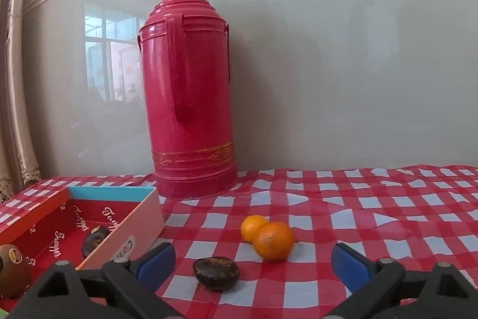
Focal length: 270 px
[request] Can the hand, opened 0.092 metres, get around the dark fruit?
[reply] yes
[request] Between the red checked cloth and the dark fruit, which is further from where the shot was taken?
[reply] Checking the dark fruit against the red checked cloth, the farther from the camera turns out to be the red checked cloth.
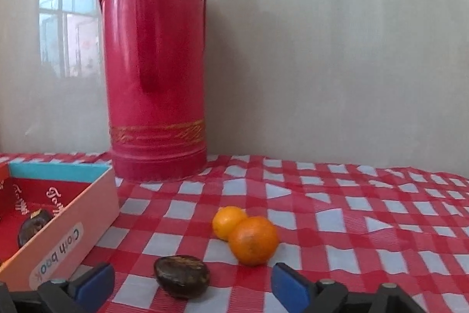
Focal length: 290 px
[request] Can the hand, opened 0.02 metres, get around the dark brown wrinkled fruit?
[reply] no
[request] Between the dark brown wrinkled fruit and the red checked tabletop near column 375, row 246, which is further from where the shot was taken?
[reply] Checking the red checked tabletop against the dark brown wrinkled fruit, the farther from the camera turns out to be the red checked tabletop.
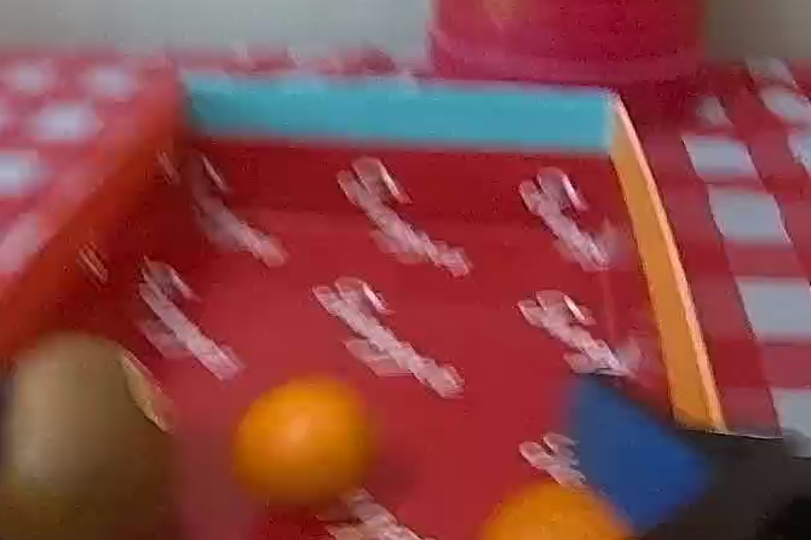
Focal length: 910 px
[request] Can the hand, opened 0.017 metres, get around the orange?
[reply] no
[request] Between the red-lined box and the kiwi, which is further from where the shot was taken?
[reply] Checking the kiwi against the red-lined box, the farther from the camera turns out to be the red-lined box.
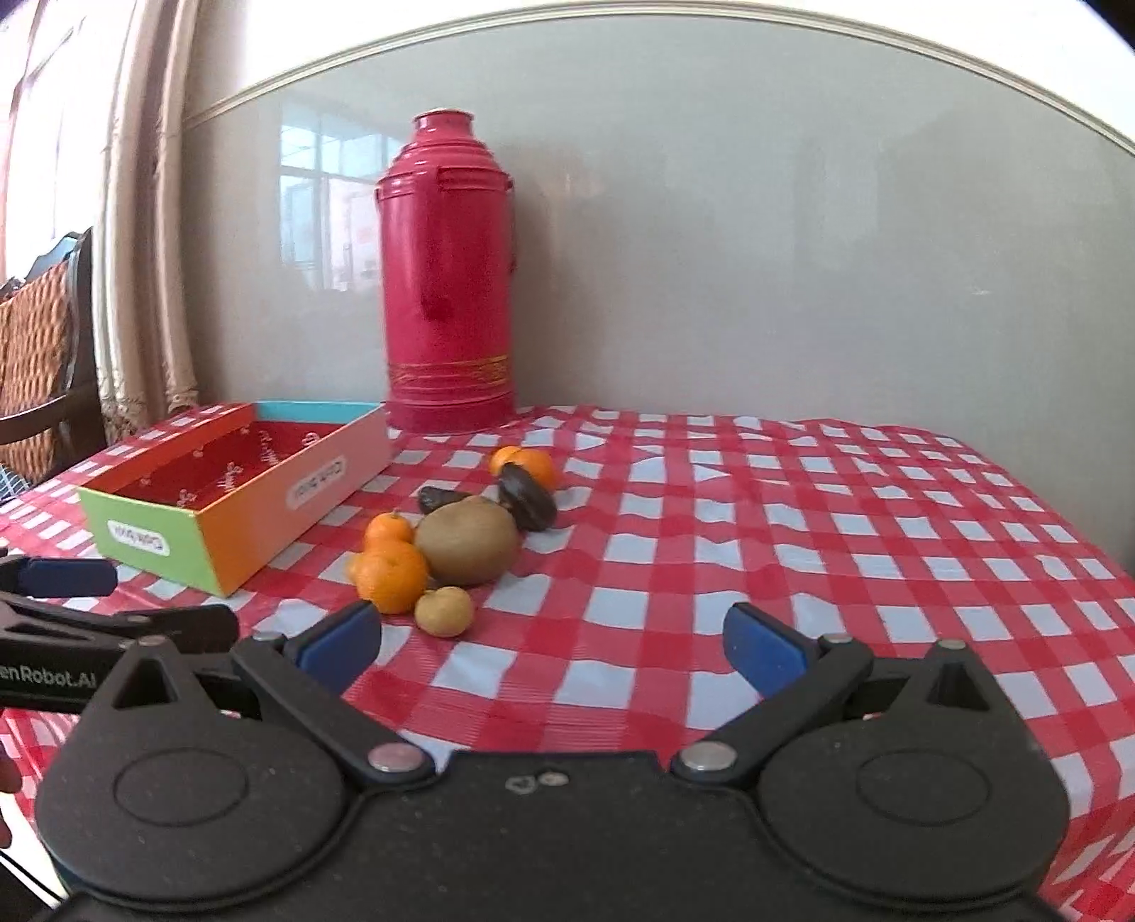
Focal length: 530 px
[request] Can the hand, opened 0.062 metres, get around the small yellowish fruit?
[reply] yes
